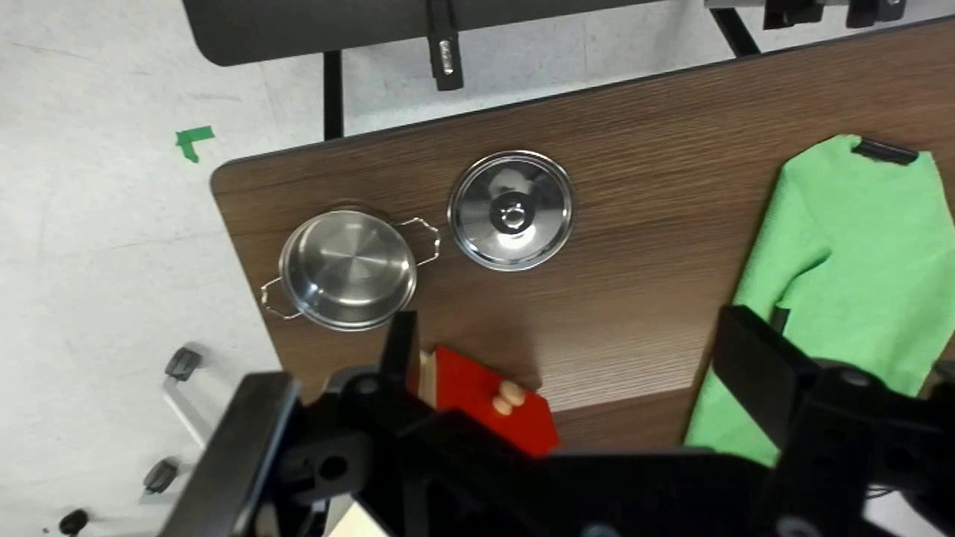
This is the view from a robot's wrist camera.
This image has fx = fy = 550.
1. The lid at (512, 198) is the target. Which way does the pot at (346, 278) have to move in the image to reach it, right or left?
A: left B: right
B: right
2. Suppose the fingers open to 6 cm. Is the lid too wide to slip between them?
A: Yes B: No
A: Yes
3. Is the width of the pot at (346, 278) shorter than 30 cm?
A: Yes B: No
A: Yes
